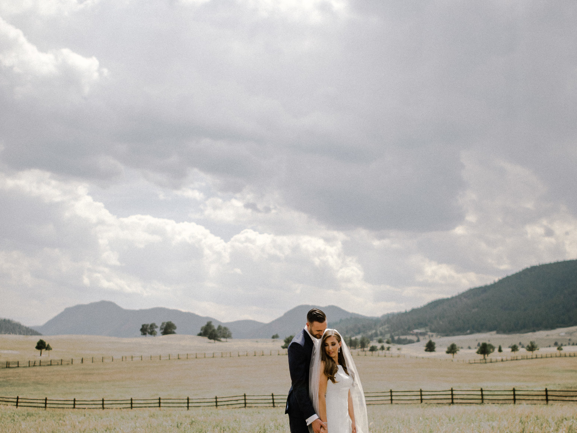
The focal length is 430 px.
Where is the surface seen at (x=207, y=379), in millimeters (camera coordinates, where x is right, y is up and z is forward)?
(-10500, -21934, 55752)

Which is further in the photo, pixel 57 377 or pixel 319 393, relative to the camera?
pixel 57 377

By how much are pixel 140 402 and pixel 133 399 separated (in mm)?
1713

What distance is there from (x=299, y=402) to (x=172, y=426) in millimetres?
10732

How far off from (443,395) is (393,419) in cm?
2505

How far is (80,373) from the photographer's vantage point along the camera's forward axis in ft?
206

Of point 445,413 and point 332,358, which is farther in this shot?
point 445,413

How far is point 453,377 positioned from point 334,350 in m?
61.5

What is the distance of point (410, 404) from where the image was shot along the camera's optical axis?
2829cm

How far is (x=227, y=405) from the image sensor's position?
32.2 m

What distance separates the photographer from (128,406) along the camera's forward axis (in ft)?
109

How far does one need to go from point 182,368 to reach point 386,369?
3293 centimetres

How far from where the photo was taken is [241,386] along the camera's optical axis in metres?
48.1

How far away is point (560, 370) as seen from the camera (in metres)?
63.8

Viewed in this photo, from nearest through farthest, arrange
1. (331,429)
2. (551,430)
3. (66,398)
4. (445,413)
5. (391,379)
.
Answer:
(331,429)
(551,430)
(445,413)
(66,398)
(391,379)

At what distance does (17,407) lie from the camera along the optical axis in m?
30.2

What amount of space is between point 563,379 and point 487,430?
57772 millimetres

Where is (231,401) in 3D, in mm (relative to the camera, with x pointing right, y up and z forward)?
(-4258, -14512, 32282)

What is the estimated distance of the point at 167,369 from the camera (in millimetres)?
65580

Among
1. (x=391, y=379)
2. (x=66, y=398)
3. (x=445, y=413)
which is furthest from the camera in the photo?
(x=391, y=379)

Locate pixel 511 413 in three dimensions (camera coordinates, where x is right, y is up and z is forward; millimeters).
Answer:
(7131, -6355, 12648)

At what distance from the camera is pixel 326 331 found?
5.71 m

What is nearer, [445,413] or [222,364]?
[445,413]
